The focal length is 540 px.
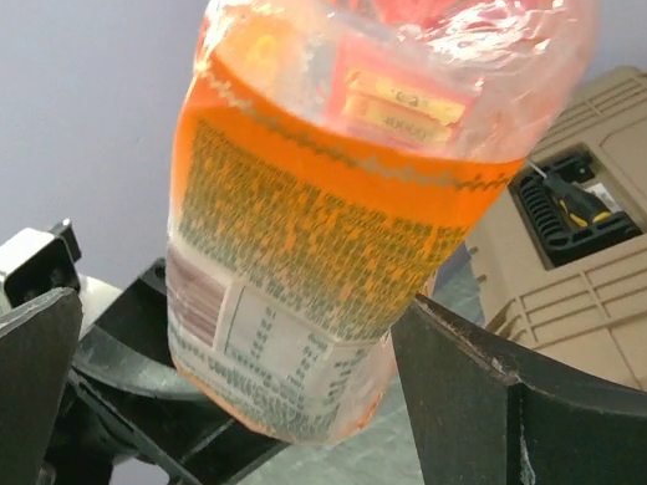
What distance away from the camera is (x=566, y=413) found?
7.1 cm

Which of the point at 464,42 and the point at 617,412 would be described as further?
the point at 464,42

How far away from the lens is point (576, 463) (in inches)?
2.72

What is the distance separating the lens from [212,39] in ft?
0.283

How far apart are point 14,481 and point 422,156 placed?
10.2 cm

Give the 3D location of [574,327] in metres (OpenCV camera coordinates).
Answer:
(0.166, 0.057, 0.384)

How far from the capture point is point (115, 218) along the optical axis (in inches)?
26.08

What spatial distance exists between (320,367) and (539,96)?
6.5 centimetres

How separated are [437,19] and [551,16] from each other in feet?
0.062

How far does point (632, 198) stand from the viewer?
17.91 inches

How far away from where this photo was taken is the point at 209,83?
8.6 centimetres

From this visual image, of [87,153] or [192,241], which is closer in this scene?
[192,241]

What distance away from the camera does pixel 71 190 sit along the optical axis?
0.636 metres

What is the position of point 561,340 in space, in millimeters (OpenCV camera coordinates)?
(156, 65, 380)

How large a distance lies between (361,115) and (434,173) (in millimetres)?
14

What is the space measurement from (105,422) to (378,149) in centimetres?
27.5

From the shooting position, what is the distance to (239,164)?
0.090 meters

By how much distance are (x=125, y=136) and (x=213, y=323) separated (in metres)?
0.593

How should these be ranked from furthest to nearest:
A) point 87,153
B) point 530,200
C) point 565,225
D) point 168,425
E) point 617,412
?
1. point 87,153
2. point 530,200
3. point 565,225
4. point 168,425
5. point 617,412

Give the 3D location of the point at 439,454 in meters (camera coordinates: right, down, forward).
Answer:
(0.024, 0.044, 0.116)

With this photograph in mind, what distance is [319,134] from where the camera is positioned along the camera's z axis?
0.265ft

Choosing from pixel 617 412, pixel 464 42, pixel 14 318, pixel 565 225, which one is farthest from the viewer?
pixel 565 225
